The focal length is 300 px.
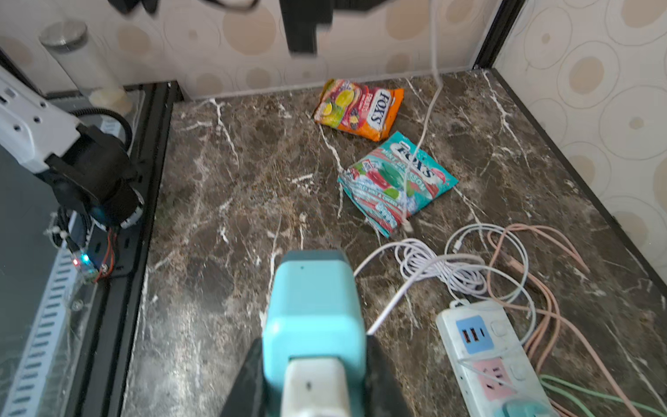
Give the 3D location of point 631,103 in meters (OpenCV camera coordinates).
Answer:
(0.455, -0.154, 0.472)

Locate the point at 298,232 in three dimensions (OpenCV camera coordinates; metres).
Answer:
(-0.055, 0.033, 0.455)

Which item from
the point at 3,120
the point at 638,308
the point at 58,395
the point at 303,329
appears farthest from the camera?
the point at 638,308

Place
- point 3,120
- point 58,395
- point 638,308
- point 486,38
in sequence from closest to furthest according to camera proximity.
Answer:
point 3,120 → point 58,395 → point 638,308 → point 486,38

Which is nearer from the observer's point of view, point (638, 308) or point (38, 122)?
point (38, 122)

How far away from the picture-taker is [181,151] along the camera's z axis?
1.704 ft

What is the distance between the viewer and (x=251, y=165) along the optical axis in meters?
0.512

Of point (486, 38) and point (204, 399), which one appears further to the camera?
point (486, 38)

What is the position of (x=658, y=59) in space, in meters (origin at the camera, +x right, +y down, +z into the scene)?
(0.456, -0.199, 0.430)

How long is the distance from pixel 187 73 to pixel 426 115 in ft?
1.678

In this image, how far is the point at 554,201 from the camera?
50.7cm

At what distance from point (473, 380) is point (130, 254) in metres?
0.459

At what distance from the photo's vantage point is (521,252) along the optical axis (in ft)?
1.421

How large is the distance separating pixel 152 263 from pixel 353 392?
1.426 ft

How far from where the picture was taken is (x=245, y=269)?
0.421m

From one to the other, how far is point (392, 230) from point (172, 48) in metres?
0.536

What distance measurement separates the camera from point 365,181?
1.539 feet

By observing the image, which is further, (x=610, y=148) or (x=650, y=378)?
(x=610, y=148)

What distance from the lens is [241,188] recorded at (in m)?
0.486

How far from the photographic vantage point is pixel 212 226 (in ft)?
1.478

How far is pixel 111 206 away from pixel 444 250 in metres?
0.477

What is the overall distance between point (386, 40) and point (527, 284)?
1.698 ft

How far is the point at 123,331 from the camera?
1.224 feet
